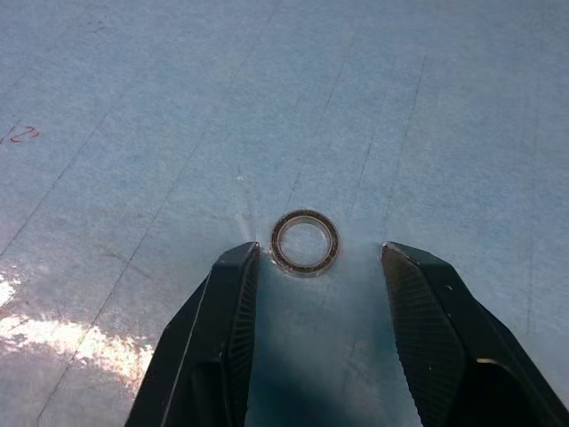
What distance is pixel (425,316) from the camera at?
7.6 cm, roughly.
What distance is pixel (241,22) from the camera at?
15.6 cm, roughly.
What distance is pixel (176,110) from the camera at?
13.2 cm, roughly.
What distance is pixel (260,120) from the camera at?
13.2 cm, roughly.
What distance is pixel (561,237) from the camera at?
11.8 cm, roughly.
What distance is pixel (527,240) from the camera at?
11.7 cm, roughly.
